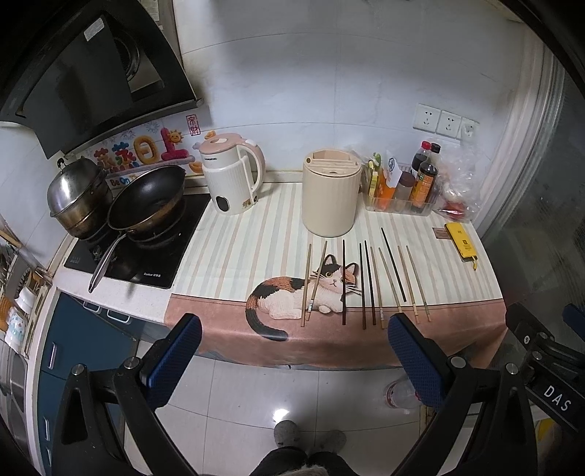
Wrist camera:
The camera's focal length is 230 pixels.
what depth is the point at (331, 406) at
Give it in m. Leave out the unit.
0.874
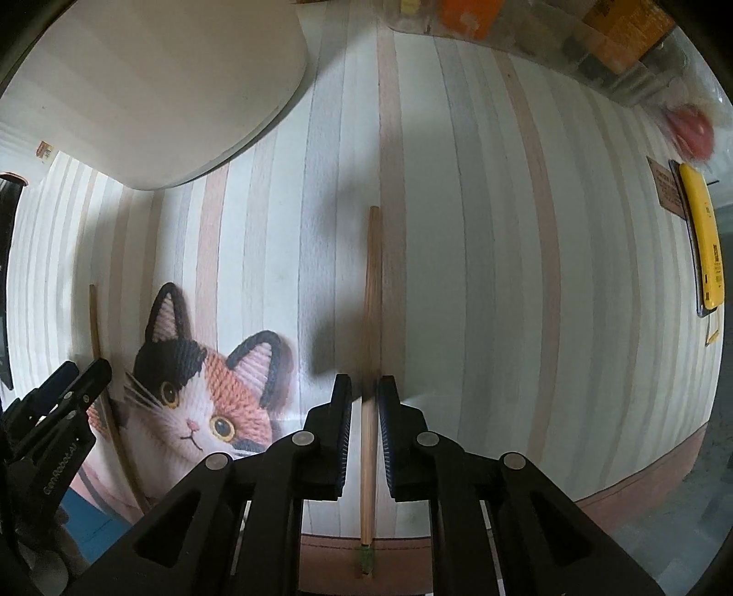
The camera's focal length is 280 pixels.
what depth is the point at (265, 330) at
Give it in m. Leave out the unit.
0.124
